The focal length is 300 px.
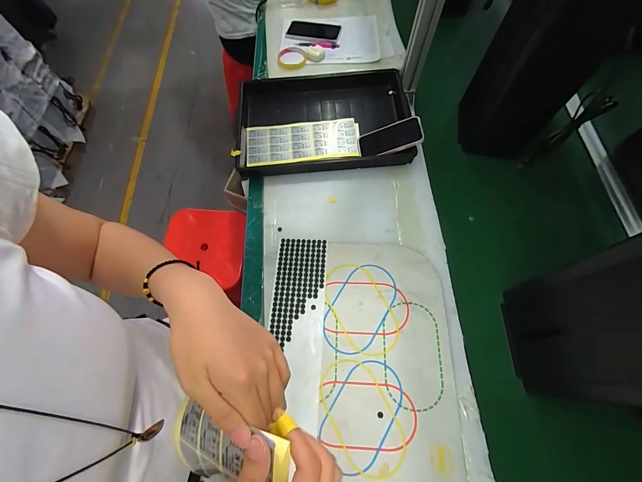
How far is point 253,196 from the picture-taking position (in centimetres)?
72.2

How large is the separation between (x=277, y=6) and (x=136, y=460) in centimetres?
122.6

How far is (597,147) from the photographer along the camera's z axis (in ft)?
2.385

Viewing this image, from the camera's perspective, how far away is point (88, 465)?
0.196 m

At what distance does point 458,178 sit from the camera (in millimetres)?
819

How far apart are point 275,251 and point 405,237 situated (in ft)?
0.933

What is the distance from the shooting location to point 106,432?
211 millimetres

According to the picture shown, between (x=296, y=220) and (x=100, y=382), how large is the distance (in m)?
0.512

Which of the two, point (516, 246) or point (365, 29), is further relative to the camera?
point (365, 29)

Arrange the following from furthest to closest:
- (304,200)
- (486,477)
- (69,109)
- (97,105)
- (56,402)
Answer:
(97,105)
(69,109)
(304,200)
(486,477)
(56,402)

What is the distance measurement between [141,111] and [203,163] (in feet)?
1.809

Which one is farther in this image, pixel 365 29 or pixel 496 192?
pixel 365 29

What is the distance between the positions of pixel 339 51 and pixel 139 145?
1.405 m

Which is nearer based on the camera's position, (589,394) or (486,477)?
(589,394)

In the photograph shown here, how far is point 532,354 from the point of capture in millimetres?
508

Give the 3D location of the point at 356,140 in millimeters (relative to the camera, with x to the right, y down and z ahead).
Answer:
(89, -251, 761)

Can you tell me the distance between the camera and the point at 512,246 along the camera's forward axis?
80.8 cm

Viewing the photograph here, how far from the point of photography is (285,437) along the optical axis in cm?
21.7

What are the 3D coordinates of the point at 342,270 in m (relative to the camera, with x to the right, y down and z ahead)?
(0.044, 0.061, 0.641)

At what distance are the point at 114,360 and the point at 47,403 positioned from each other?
0.161 feet

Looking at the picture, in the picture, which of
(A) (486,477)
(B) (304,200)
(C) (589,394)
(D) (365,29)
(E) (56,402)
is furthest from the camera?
(D) (365,29)

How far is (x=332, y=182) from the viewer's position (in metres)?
0.732

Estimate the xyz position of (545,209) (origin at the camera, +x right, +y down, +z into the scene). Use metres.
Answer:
(0.542, -0.076, 0.746)
